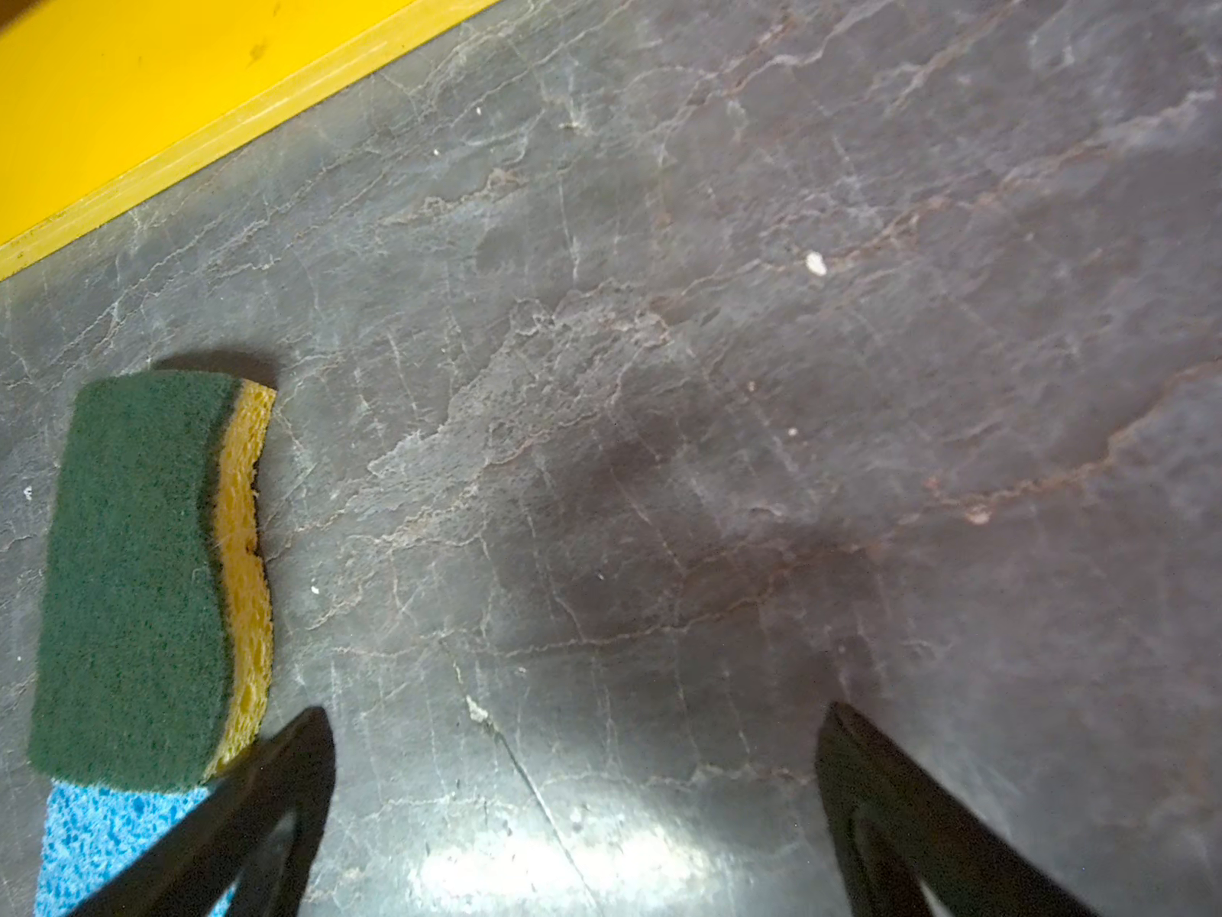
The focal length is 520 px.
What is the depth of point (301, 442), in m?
0.169
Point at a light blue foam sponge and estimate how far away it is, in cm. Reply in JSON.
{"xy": [106, 826], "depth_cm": 15.0}
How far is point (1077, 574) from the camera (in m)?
0.105
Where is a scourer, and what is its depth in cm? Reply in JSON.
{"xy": [157, 606], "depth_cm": 14.6}
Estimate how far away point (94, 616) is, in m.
0.151
